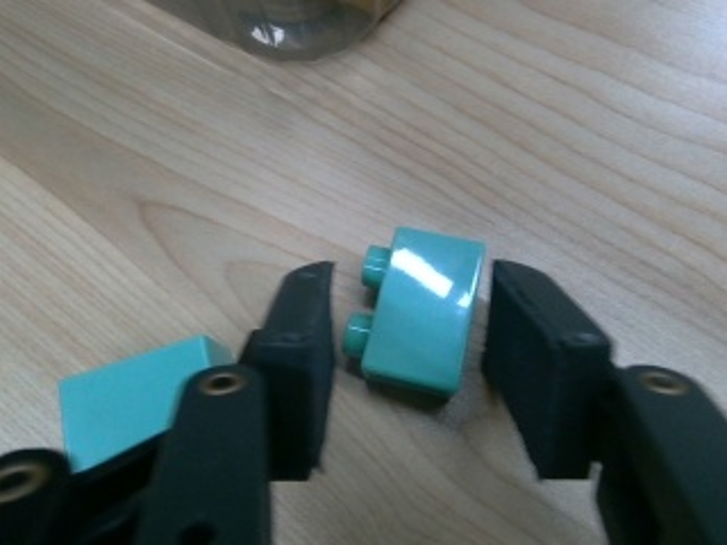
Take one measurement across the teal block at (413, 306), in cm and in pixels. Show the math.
Physical size ≈ 3.1 cm
Edge pixels: (396, 385), (430, 232)
Size in the image = √((430 − 396)² + (385 − 232)²) = 157 px
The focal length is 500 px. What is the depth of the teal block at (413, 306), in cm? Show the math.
Distance = focal length × physical size ÷ size in the image = 500 × 3.1 ÷ 157 = 9.9 cm
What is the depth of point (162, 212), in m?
0.128
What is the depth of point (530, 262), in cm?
11.7
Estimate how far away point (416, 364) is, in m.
0.098
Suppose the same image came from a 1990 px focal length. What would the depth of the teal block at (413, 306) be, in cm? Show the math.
Distance = focal length × physical size ÷ size in the image = 1990 × 3.1 ÷ 157 = 39.3 cm
